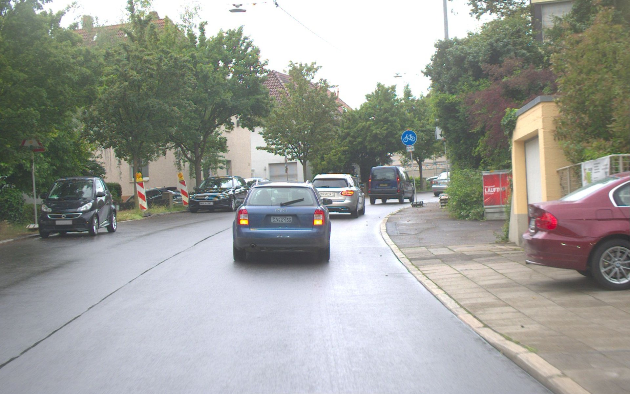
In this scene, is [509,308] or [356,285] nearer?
[509,308]

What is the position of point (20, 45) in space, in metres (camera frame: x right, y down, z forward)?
(-7.50, -3.76, 28.81)

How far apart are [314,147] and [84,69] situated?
38352 millimetres

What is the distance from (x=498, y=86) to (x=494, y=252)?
14787 millimetres

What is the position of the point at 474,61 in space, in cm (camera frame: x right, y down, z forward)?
(505, -408, 3511)

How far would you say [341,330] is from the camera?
11.3 metres

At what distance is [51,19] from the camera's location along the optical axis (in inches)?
1116

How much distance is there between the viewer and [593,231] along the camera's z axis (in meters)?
13.5

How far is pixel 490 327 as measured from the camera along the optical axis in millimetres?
11314

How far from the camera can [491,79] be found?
114 ft

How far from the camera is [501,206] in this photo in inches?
1187

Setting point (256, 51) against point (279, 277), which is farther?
point (256, 51)

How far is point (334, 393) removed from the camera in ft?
26.5

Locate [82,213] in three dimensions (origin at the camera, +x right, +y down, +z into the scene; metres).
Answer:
(-5.96, 0.54, 29.01)

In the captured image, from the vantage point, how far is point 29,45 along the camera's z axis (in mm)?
28751

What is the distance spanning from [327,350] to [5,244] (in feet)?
56.4

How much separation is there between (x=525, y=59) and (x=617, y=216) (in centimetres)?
1846

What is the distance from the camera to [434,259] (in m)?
19.7

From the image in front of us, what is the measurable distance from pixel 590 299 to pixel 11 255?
12981 millimetres

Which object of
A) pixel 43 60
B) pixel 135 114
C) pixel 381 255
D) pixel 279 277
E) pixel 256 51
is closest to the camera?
pixel 279 277

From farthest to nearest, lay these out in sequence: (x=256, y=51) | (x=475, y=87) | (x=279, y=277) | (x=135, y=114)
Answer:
(x=256, y=51) > (x=135, y=114) > (x=475, y=87) > (x=279, y=277)

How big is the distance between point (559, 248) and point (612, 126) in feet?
15.9
